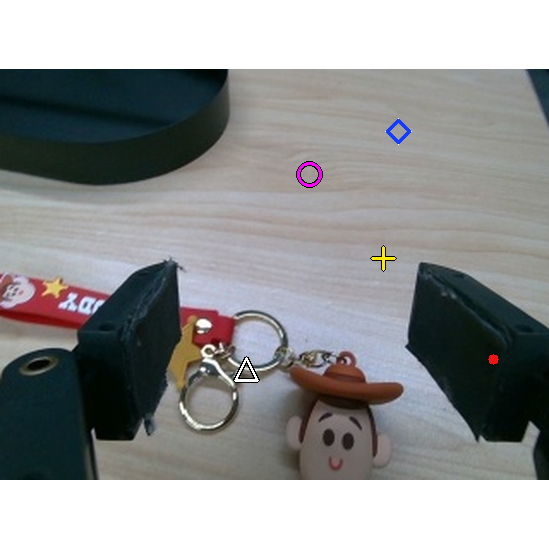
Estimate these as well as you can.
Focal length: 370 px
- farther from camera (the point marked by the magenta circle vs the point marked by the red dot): the point marked by the magenta circle
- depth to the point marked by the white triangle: 6.1 in
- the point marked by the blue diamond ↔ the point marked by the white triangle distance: 8.0 in
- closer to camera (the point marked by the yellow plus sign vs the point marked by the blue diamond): the point marked by the yellow plus sign
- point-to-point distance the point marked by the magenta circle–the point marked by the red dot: 7.1 in
